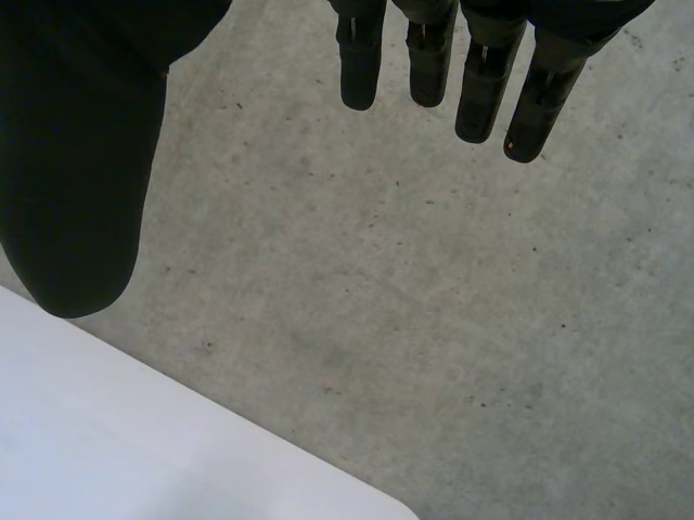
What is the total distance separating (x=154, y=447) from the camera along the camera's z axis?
1.725ft

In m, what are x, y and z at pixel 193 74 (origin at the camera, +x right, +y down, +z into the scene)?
(-0.222, -0.271, 0.630)

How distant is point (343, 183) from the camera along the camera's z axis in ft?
2.130

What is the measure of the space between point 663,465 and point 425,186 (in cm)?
60.6

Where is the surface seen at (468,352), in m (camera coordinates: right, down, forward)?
(0.200, 0.153, 0.678)

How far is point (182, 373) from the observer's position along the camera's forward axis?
0.677 metres

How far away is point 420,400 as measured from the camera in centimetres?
68.6

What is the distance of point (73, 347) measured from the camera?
613 millimetres

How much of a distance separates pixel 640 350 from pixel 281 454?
589mm

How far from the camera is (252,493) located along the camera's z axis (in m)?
0.534

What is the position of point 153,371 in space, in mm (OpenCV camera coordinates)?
(-297, 179, 665)

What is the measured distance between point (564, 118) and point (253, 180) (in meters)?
0.477

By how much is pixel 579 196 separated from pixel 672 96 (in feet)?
0.650

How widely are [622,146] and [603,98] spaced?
79 mm

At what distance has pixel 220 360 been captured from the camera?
67.6 centimetres

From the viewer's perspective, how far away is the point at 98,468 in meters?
0.457

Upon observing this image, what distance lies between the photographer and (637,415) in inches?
27.10

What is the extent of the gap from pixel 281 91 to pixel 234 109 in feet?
0.246
